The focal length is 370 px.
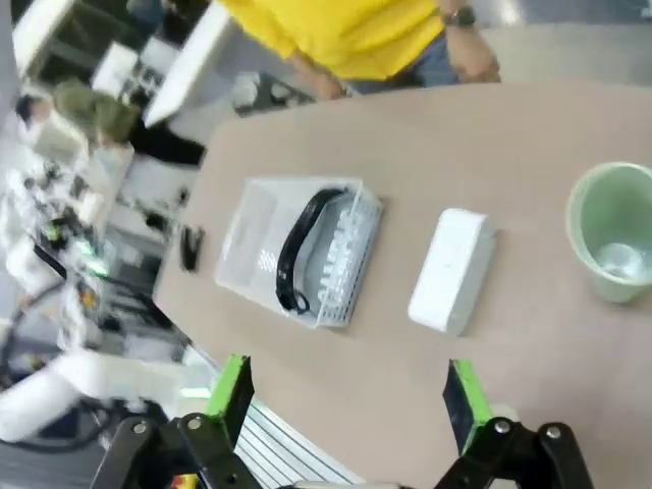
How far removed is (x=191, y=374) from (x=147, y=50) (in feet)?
14.440

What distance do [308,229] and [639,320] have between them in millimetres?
424

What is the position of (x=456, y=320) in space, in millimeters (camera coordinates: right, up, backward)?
(142, -73, -382)

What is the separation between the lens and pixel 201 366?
3.149 feet

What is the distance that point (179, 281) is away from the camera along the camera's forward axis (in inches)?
36.78

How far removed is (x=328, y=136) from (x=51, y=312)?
3058 millimetres

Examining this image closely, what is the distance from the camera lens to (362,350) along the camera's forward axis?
498 mm

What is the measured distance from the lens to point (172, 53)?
386.3cm

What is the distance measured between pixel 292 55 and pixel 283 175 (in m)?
0.271

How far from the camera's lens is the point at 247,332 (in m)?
0.679

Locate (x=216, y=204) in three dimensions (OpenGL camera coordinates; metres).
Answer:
(-0.284, 0.126, -0.912)

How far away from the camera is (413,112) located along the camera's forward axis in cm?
55.5

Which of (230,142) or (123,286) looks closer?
(230,142)

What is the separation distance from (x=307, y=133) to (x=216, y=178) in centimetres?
34.2

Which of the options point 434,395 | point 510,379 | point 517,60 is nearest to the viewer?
point 510,379

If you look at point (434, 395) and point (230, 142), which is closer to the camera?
point (434, 395)

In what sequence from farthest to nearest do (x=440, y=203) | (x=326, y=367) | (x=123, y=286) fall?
1. (x=123, y=286)
2. (x=326, y=367)
3. (x=440, y=203)

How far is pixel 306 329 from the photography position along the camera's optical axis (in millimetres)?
581

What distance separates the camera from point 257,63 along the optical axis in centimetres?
250.1

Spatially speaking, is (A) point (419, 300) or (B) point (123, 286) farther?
(B) point (123, 286)

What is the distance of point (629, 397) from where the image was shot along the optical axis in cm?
25.9

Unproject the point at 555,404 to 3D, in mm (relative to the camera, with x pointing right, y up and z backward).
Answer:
(241, -159, -312)

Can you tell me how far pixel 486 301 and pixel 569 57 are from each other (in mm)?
1326
